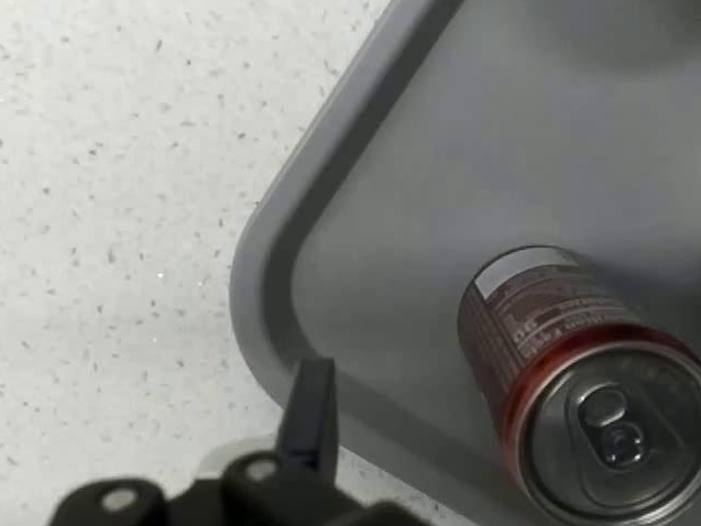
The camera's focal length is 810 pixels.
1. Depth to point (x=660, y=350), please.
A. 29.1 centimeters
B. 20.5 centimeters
B.
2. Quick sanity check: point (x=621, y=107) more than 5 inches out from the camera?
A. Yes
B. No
A.
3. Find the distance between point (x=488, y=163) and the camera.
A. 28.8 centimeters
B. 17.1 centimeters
A.
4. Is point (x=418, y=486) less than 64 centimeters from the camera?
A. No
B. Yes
B.
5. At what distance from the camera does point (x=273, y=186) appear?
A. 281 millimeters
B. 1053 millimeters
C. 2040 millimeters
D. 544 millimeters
A.
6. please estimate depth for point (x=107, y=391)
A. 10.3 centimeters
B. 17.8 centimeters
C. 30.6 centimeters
C.
